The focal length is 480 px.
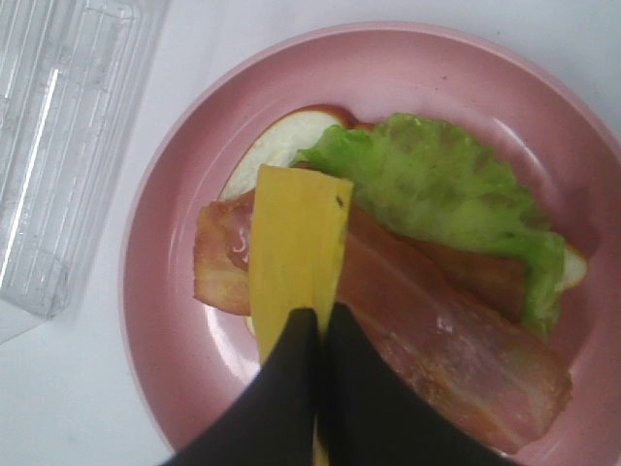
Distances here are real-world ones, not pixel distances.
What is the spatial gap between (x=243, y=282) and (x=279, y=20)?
0.391ft

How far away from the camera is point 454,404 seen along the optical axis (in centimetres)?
17.0

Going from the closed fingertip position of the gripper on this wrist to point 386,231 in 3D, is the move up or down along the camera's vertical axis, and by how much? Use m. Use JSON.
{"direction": "up", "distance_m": 0.025}

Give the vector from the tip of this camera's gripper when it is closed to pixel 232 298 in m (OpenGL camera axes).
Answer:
(-0.031, -0.002, -0.073)

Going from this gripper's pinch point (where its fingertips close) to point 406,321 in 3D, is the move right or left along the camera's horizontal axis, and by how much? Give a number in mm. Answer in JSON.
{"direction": "right", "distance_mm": 35}

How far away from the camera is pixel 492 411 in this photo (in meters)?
0.166

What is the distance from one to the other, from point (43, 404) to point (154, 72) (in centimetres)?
18.9

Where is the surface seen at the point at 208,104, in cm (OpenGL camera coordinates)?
(-4.2, 4.6, -20.1)

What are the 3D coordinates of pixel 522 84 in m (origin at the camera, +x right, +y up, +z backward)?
(0.074, 0.045, -0.170)

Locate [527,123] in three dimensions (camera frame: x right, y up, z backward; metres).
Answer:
(0.081, 0.034, -0.181)

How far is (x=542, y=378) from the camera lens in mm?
161

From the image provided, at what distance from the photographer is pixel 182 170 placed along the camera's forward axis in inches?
8.47

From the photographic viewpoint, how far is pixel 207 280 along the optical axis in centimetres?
19.7

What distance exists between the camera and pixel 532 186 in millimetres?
186

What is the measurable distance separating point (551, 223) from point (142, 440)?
21.9 centimetres

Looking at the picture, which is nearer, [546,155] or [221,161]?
[546,155]

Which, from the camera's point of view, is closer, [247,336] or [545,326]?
[545,326]

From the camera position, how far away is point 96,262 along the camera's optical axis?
0.254 meters

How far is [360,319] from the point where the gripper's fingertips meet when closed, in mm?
65

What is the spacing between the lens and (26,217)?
0.264 metres

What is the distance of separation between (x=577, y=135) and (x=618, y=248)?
41mm

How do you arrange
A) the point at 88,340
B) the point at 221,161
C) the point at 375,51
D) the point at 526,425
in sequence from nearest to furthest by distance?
the point at 526,425 < the point at 375,51 < the point at 221,161 < the point at 88,340

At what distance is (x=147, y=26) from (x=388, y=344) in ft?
0.615

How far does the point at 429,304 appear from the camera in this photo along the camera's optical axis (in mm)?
174

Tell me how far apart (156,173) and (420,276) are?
0.383ft

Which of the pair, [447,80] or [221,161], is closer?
[447,80]

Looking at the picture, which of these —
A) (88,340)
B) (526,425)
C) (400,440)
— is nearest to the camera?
(400,440)
